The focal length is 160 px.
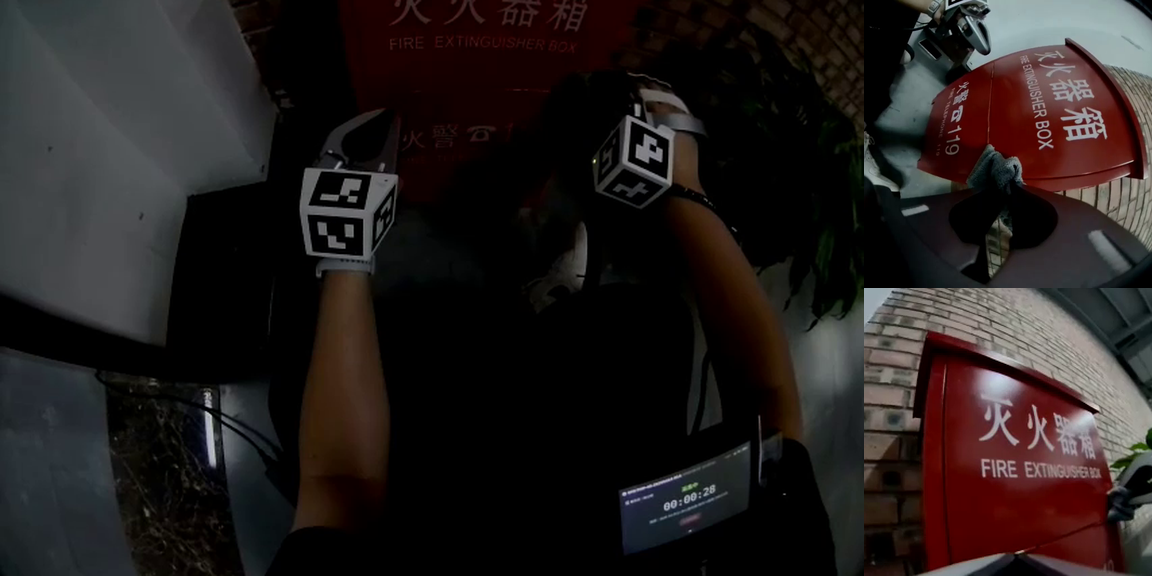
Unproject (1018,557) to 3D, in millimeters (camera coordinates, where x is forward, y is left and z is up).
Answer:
(90, -7, -84)

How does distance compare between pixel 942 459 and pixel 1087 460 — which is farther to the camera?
pixel 1087 460

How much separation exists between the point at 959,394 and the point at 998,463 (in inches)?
3.33

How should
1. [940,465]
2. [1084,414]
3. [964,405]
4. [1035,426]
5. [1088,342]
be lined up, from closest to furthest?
[940,465] < [964,405] < [1035,426] < [1084,414] < [1088,342]

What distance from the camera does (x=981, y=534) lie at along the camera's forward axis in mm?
119

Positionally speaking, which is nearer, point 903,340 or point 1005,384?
point 1005,384

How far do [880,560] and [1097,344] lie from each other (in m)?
2.577

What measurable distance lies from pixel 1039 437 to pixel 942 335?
0.172 meters

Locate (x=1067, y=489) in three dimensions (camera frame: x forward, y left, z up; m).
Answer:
(0.202, -0.082, -0.075)

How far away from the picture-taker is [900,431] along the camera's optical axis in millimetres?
306

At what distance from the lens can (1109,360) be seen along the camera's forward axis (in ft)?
6.454

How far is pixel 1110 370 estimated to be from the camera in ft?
5.506

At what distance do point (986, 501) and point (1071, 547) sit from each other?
132 millimetres

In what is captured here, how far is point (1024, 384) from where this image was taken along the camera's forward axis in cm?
24.4

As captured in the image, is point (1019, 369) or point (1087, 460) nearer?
point (1019, 369)

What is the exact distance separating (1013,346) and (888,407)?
0.550m

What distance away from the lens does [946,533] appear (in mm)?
106

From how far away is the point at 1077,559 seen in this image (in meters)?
0.161

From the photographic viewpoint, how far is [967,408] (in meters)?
0.171

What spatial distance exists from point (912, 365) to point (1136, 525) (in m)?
1.283

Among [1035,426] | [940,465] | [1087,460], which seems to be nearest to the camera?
[940,465]

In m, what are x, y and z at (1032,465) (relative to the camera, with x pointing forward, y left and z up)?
(0.185, -0.028, -0.038)

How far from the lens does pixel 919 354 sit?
0.419m
